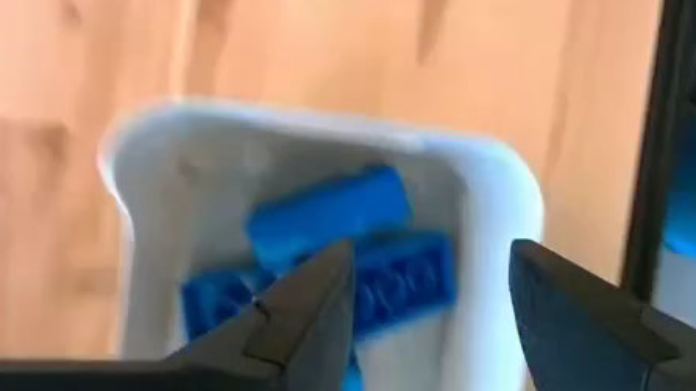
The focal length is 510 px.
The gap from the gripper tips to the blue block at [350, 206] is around 0.10 meters.
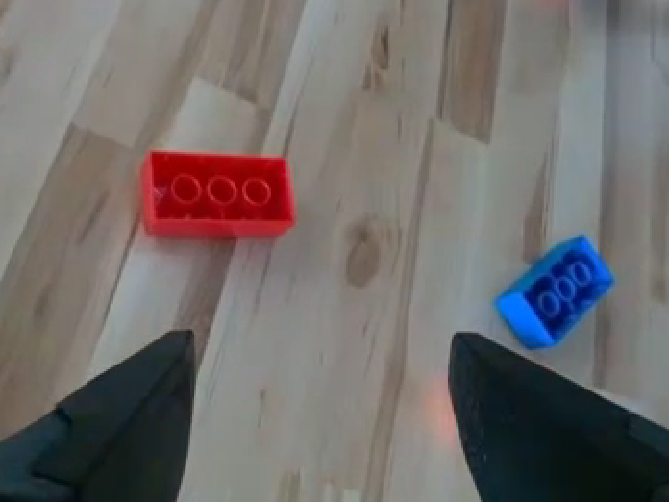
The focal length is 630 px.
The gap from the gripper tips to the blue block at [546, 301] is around 0.26 meters.
